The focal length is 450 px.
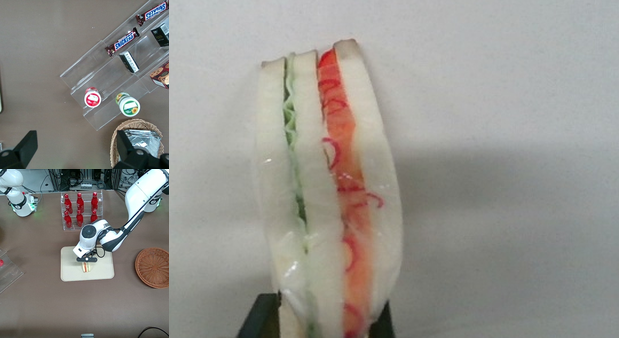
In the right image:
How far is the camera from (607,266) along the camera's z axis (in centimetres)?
25.3

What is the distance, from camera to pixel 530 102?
0.754ft

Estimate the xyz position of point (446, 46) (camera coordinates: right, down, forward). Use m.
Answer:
(0.025, -0.059, 0.218)

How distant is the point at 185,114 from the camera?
20.5cm

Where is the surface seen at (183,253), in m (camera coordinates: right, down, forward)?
(-0.107, 0.043, 0.217)

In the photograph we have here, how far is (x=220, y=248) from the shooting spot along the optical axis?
219mm

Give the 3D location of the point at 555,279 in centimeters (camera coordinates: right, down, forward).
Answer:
(8.8, 6.0, 25.0)

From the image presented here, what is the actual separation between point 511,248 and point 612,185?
2.48 inches

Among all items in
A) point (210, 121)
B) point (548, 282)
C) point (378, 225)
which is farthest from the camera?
point (548, 282)

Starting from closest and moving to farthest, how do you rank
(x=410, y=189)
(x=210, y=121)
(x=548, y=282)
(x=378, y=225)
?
(x=378, y=225) → (x=210, y=121) → (x=410, y=189) → (x=548, y=282)

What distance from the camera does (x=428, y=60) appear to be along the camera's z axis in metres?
0.218

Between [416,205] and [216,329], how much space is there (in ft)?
0.407

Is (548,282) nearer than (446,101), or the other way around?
(446,101)

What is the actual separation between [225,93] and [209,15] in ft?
0.118

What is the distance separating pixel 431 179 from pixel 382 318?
0.102 metres

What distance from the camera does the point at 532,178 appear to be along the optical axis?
237 millimetres

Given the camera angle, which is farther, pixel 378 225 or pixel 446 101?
pixel 446 101

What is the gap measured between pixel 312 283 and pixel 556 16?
17.5 cm

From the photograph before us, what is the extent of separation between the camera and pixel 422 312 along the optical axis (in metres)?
0.241

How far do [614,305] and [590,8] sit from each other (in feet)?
0.529

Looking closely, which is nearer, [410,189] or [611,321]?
[410,189]

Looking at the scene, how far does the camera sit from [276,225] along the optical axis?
145 mm

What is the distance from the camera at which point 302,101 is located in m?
0.165
